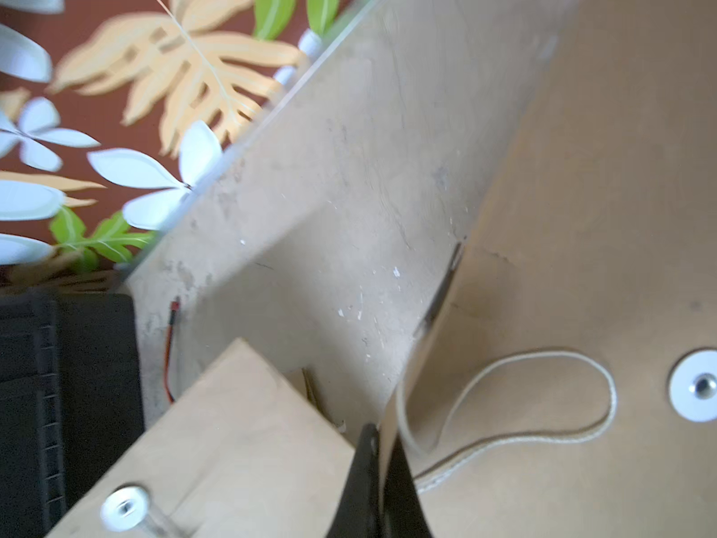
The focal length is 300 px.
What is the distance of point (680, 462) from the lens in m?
0.166

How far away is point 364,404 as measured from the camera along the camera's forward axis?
285mm

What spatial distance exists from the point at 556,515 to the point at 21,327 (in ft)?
1.964

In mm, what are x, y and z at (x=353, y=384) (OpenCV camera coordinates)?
(-4, 104, 292)

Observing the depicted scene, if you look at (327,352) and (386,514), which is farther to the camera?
(327,352)

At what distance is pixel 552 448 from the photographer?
18.9cm

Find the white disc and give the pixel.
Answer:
(703, 387)

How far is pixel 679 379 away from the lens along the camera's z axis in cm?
16.7

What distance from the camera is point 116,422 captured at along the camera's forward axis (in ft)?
1.524

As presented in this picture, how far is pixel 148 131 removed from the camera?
372 mm

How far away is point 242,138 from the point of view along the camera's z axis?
1.323ft

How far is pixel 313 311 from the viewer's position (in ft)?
1.050

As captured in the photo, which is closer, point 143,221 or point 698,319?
point 698,319

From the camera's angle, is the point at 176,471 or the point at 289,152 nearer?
the point at 176,471

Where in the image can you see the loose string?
(553,354)

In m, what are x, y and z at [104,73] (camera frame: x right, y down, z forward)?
(-0.243, -0.175, 0.303)

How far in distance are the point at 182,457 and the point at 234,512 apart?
0.049 m

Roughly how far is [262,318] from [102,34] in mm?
283

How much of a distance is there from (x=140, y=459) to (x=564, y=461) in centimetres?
27.5
